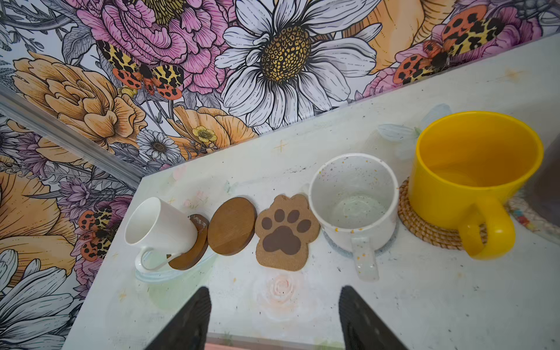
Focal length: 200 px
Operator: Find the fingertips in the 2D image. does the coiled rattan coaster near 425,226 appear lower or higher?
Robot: Higher.
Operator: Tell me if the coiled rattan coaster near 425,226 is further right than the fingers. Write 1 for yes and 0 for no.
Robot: 1
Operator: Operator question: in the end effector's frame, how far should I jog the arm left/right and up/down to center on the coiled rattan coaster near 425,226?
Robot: Right by 190 mm, then down by 65 mm.
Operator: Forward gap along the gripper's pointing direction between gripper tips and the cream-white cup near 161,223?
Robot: 200 mm.
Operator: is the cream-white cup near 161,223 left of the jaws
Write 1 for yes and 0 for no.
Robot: 1
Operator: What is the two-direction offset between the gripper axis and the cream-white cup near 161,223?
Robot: Left by 181 mm, then down by 109 mm.
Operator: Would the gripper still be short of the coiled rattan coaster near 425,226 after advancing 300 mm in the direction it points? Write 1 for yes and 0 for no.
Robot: 0
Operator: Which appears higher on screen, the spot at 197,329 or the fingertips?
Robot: The fingertips.
